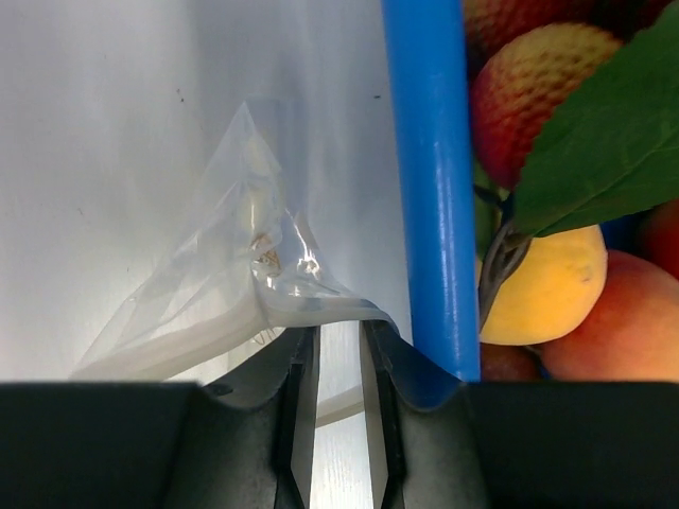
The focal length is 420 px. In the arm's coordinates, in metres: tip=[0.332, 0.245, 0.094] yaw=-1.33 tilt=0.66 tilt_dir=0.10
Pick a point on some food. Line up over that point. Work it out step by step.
Food: pixel (626, 339)
Spot straight below the gripper: (325, 261)
Error right in the picture ~ 0.118 m
Error up in the picture ~ -0.019 m
Picture right, in the arm's axes = (cos(yaw), sin(yaw)) = (cos(-1.33), sin(-1.33)) = (0.238, -0.971)
Picture up, in the arm's axes = (-sin(yaw), cos(yaw)) = (0.971, 0.238)
Move = error right * picture right + error up * picture up = 0.118 * (0.238, -0.971) + (-0.019) * (0.971, 0.238) = (0.010, -0.119) m
Target = tip + move = (0.332, 0.245) + (0.010, -0.119) = (0.342, 0.126) m
Length of the move = sqrt(0.010**2 + (-0.119)**2) = 0.119 m
Lined up already (within 0.02 m)? 0.119 >= 0.02, so no
